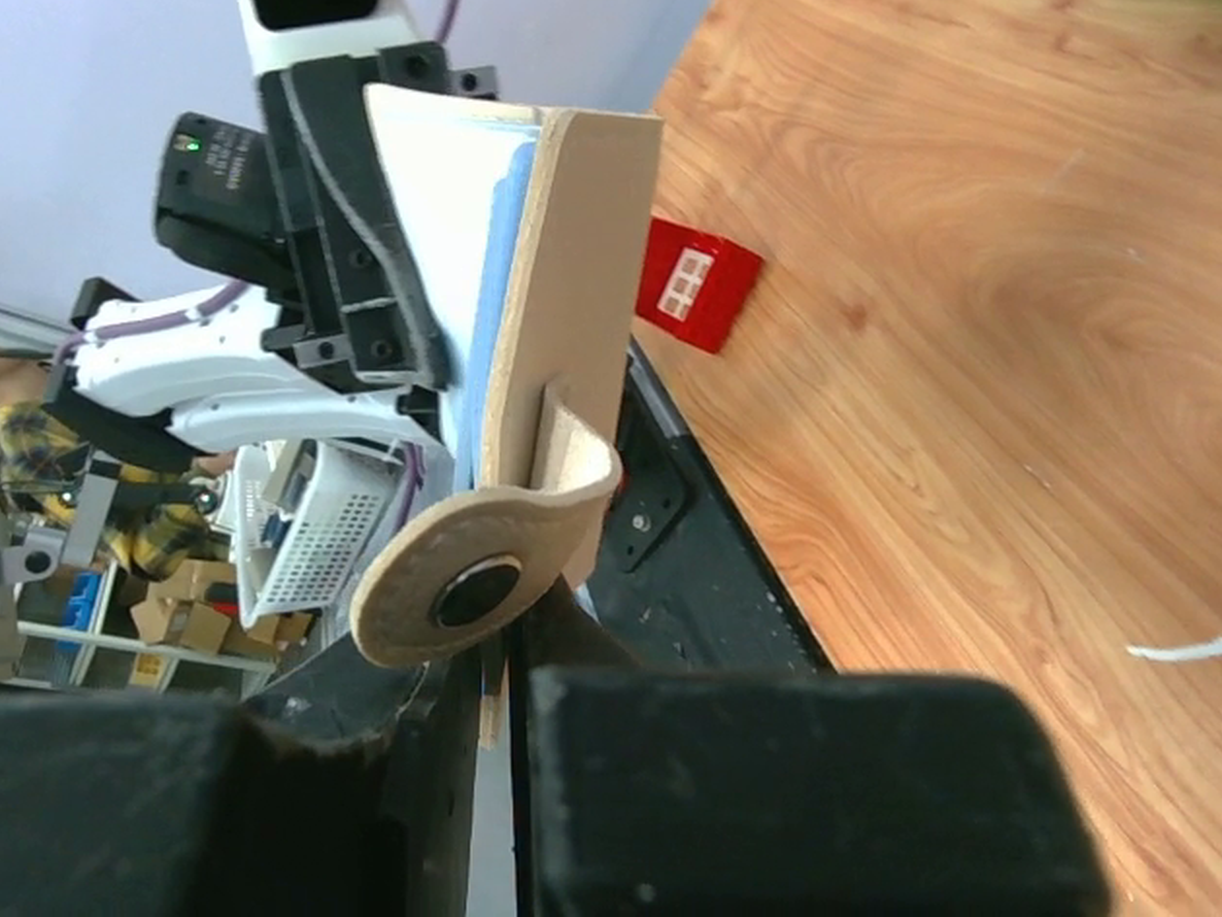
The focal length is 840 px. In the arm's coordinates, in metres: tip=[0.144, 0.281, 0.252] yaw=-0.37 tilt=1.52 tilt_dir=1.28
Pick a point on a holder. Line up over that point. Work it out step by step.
Holder: at (574, 298)
Going straight down, the gripper lands at: (1165, 742)
Offset right in the image ~ 0.047 m, after correcting for the viewing angle (in raw pixels, the point is left of the landing spot)
Offset up in the image ~ 0.015 m
Image right, in the arm's axes = (cos(yaw), sin(yaw)) = (cos(-0.37), sin(-0.37)) = (0.932, -0.362)
Image up, in the arm's axes = (-sin(yaw), cos(yaw)) = (0.362, 0.932)
Move = offset right * image right + offset up * image up = 0.047 * (0.932, -0.362) + 0.015 * (0.362, 0.932) = (0.049, -0.003) m
Target = tip + move = (0.144, 0.281) + (0.049, -0.003) = (0.193, 0.278) m
Distance to move = sqrt(0.049**2 + (-0.003)**2) = 0.049 m
Lined up before the move (within 0.02 m)? 0.049 >= 0.02, so no
